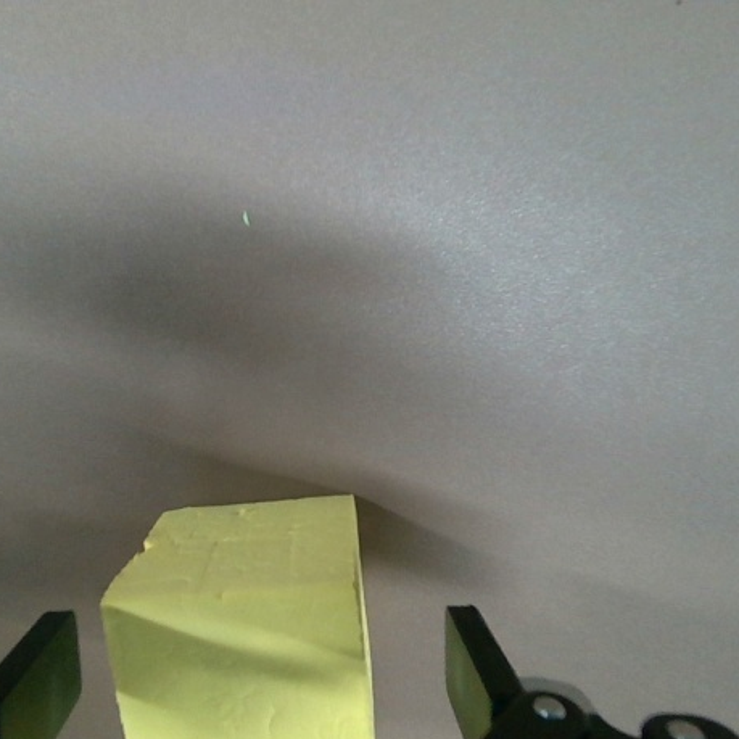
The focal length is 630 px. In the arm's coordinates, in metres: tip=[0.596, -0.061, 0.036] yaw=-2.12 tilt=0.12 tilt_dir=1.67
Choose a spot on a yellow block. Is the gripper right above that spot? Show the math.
Yellow block: pixel (234, 620)
Where the gripper would land: (264, 615)
Gap right in the picture ≈ -0.004 m
Gap up in the picture ≈ 0.012 m
Picture right, in the arm's axes = (cos(yaw), sin(yaw)) = (cos(-2.12), sin(-2.12)) = (-0.522, -0.853)
Picture up, in the arm's axes = (-sin(yaw), cos(yaw)) = (0.853, -0.522)
Move = gap right × picture right + gap up × picture up = -0.004 × (-0.522, -0.853) + 0.012 × (0.853, -0.522) = (0.012, -0.003) m
Target = tip + move = (0.596, -0.061) + (0.012, -0.003) = (0.608, -0.064) m
Length of the move = √(0.012² + (-0.003)²) = 0.012 m
Lined up (within 0.02 m)? 0.012 < 0.02, so yes
